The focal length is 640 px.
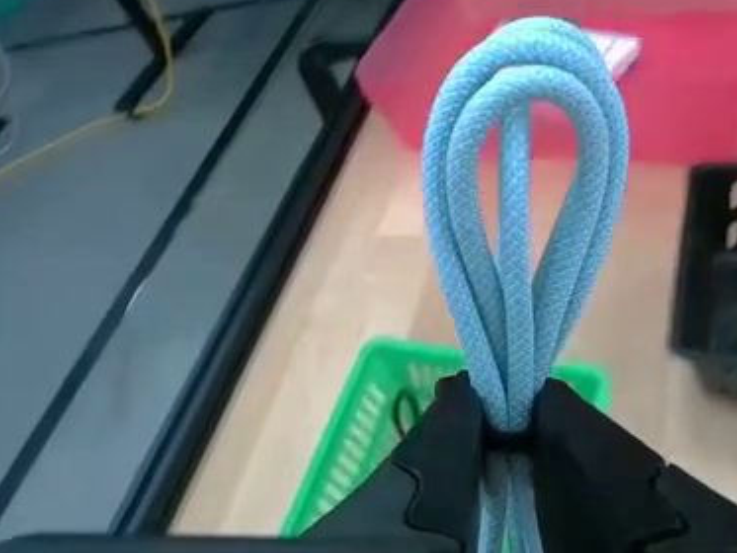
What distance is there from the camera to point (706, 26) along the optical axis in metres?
0.443

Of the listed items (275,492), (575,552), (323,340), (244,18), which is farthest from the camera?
(244,18)

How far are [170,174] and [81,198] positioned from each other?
1.248 feet

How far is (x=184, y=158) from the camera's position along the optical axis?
91.53 inches

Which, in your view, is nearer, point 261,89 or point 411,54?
point 411,54

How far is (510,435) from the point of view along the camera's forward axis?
0.094 m

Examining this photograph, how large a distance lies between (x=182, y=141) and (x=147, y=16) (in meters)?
0.779

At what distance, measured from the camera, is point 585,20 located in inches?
19.65

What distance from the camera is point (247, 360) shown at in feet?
1.304

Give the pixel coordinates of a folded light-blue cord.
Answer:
(522, 196)

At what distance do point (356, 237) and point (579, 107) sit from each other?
0.355 m

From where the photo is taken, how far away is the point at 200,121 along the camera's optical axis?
2.460 m

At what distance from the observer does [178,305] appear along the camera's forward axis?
181.6 centimetres

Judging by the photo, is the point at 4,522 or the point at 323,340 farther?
the point at 4,522

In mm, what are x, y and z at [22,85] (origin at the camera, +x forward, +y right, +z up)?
(3371, -1708, 946)

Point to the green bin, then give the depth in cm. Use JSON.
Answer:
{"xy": [364, 431], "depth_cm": 28.9}

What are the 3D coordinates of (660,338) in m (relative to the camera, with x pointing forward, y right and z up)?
(0.303, 0.145, -0.031)

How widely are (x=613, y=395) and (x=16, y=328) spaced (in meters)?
2.091

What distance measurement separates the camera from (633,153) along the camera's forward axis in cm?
38.0
